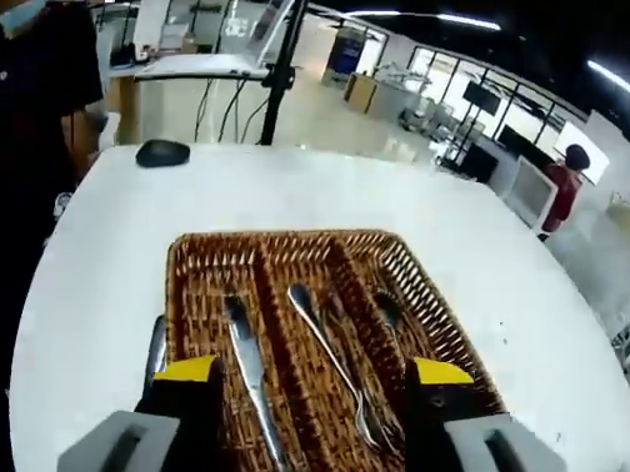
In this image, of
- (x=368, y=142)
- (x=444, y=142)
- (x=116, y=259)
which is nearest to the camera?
(x=116, y=259)

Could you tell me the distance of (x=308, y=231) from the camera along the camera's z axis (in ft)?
0.888

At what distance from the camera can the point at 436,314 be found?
24.8 cm

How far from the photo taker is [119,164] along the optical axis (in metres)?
0.365

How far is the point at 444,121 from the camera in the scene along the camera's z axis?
4.698m

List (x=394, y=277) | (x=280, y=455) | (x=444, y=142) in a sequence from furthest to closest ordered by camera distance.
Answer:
(x=444, y=142) > (x=394, y=277) > (x=280, y=455)

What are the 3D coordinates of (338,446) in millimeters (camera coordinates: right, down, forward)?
(19, 163, 156)

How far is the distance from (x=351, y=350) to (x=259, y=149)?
433 millimetres

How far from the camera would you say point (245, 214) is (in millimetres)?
346

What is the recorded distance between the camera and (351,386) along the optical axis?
0.199m

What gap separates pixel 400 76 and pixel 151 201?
19.261 ft

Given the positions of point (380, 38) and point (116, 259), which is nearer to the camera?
point (116, 259)

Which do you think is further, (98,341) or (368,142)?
(368,142)

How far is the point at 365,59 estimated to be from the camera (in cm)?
540.3

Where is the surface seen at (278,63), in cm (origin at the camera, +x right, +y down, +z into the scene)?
(-9.2, -44.9, 57.1)

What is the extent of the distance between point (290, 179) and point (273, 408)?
362 mm

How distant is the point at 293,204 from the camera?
0.393 m

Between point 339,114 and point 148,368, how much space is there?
474.2 cm

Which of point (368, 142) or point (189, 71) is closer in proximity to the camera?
point (189, 71)

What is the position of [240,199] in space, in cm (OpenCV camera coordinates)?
(-10.7, -5.4, 36.9)

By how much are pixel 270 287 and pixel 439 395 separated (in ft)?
0.531

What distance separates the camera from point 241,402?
0.169m

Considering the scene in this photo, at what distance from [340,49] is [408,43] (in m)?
1.740
